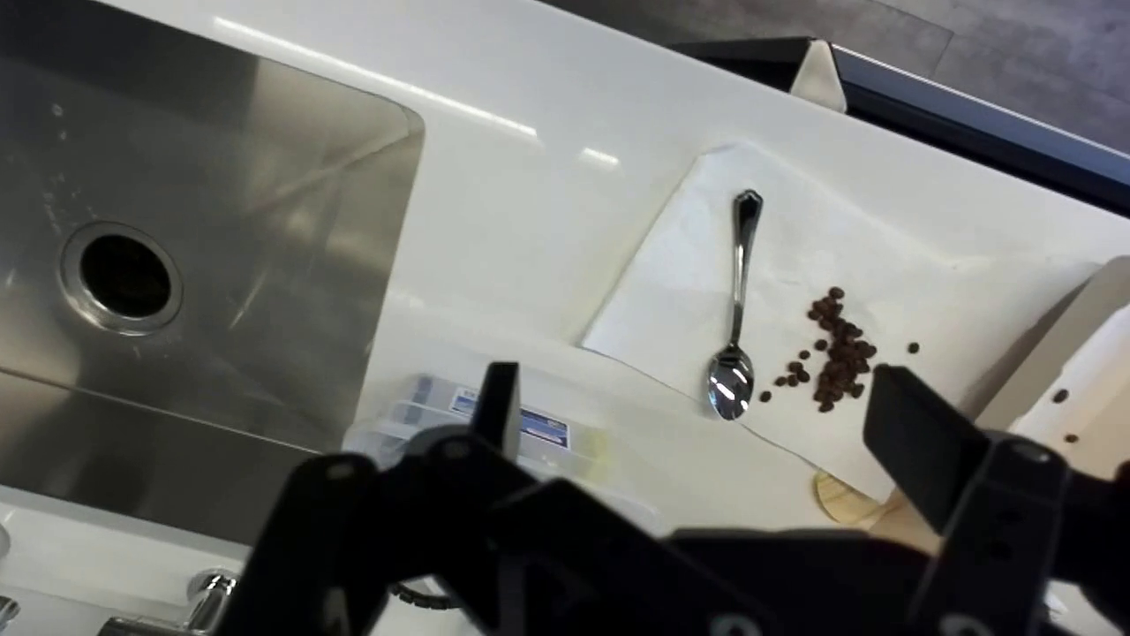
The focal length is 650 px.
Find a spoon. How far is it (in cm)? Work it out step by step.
Pixel: (742, 264)
Endpoints: (728, 420), (739, 195)
Span in the image = sqrt((739 - 728)**2 + (420 - 195)**2) = 225 px
Actual span ~ 16.7 cm
Distance from the camera = focal length * actual span / span in the image = 650 * 16.7 / 225 = 48.2 cm
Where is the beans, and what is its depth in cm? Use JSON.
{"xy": [844, 353], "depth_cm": 47.4}
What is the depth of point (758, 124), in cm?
41.9
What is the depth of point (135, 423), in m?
0.51
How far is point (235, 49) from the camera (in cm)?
41.0
